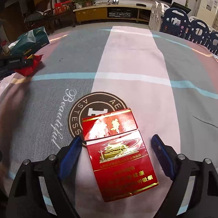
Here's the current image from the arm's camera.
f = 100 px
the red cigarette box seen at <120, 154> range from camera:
0.092 m
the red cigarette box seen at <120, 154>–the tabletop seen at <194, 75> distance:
0.222 m
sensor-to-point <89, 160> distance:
0.108 m
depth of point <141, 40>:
0.221 m
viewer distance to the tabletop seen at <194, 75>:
0.160 m
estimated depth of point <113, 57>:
0.187 m
